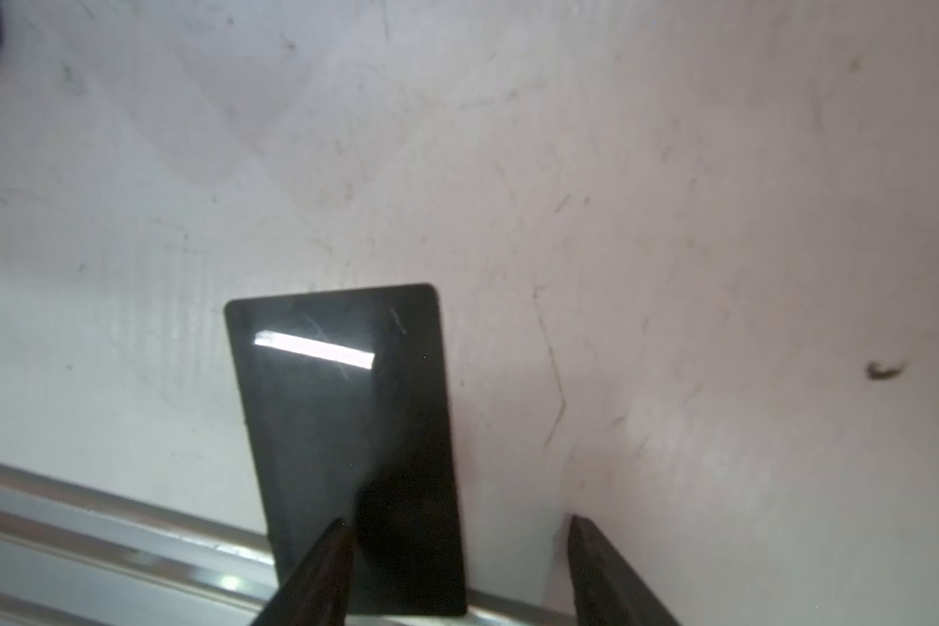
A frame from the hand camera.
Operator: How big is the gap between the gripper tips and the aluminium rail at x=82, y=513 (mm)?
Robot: 110
